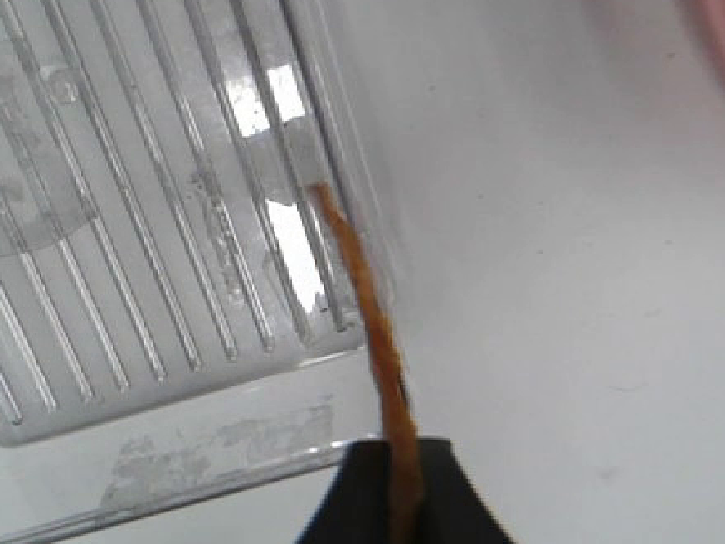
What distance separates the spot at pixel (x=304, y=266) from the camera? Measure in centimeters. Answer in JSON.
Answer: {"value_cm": 23.1}
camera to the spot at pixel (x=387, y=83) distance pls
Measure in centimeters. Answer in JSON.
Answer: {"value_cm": 21.7}
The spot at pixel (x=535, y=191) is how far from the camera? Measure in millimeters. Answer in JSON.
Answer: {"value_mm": 227}
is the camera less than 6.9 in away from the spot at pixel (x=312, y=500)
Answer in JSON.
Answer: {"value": false}
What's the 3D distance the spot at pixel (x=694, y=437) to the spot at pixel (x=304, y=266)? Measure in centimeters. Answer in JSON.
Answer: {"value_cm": 13.1}
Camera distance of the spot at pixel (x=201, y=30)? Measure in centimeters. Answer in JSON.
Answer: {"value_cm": 21.3}
